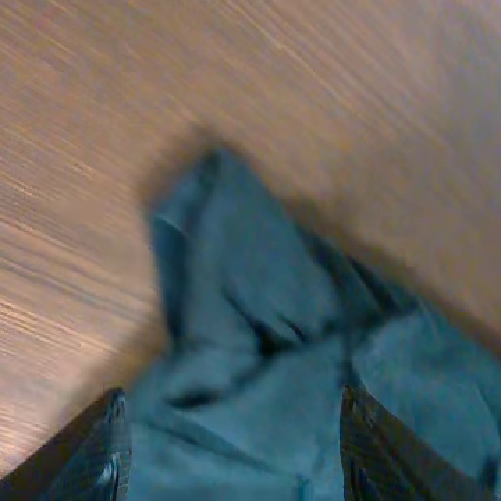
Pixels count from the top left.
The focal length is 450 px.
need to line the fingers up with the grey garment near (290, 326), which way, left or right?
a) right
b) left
a) right
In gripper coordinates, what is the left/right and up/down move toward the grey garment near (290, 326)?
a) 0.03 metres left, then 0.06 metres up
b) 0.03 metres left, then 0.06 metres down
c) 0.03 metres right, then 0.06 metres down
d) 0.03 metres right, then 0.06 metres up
c) 0.03 metres right, then 0.06 metres down
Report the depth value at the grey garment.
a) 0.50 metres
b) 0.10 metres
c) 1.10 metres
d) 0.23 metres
d) 0.23 metres
